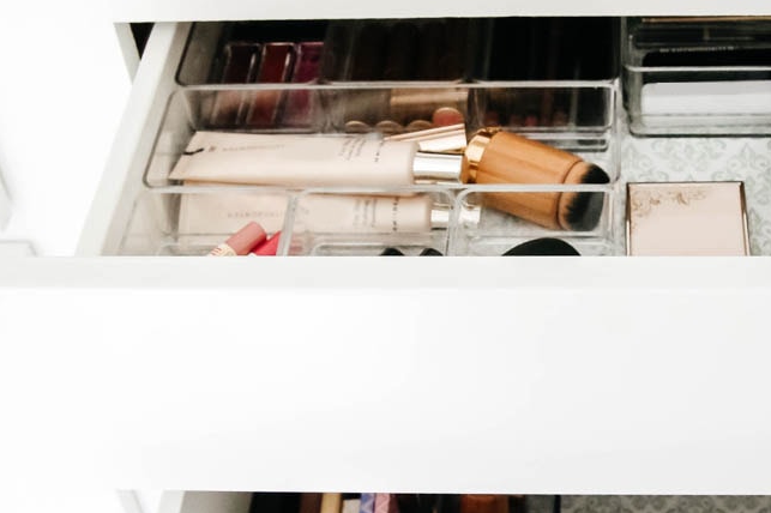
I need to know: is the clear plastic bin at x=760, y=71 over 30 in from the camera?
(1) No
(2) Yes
(2) Yes
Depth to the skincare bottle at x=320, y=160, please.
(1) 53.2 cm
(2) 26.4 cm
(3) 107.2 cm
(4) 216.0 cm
(3) 107.2 cm
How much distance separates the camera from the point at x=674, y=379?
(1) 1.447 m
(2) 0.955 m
(2) 0.955 m
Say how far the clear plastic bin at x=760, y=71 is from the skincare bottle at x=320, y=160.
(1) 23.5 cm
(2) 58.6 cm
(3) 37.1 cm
(1) 23.5 cm
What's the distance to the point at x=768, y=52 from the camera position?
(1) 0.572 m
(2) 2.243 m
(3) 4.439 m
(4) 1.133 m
(4) 1.133 m
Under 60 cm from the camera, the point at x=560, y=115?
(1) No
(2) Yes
(1) No
